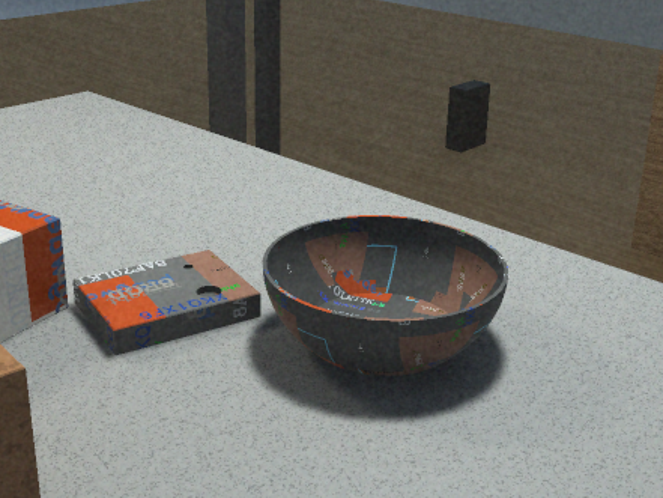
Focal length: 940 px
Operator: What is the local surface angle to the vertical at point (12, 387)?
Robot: 0°
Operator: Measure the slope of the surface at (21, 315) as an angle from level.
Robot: 90°
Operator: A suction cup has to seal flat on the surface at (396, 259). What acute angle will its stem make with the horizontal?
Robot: 30°
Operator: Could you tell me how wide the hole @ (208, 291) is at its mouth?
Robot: 0.4 inches
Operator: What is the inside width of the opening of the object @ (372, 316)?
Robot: 3.9 inches
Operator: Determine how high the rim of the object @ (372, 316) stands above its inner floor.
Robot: 1.3 inches
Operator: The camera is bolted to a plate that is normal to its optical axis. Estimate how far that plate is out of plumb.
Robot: 24°
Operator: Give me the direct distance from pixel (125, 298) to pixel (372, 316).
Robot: 4.3 inches
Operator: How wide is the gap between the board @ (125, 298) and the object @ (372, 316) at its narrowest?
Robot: 0.4 inches
